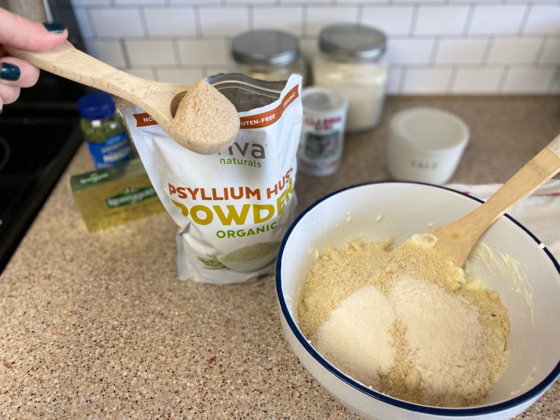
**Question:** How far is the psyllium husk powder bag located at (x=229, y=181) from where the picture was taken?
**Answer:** 60.6 centimeters

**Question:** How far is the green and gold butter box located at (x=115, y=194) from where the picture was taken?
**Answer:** 73.8 centimeters

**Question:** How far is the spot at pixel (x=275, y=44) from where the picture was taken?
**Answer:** 85.1 centimeters

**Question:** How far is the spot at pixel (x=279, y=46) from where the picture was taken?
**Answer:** 84.5 centimeters

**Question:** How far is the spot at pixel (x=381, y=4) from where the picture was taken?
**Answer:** 89.5 centimeters

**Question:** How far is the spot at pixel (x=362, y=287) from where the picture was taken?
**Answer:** 62.3 centimeters

